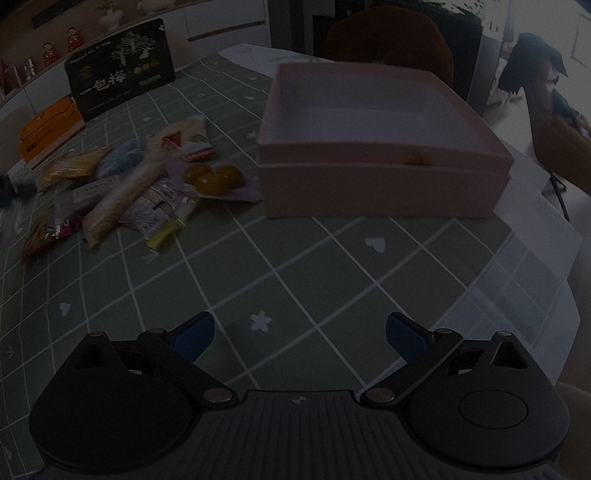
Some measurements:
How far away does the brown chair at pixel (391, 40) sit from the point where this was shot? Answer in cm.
69.1
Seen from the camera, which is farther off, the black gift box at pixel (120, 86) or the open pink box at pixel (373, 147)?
black gift box
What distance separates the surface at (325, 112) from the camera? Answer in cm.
30.9
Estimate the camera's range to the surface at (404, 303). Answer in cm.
16.7
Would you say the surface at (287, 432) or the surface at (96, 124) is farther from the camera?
surface at (96, 124)
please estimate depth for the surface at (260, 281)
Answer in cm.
18.2
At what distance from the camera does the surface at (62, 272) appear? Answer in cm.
19.1
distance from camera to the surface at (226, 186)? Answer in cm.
20.9
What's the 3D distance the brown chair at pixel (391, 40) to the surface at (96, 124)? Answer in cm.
89.6
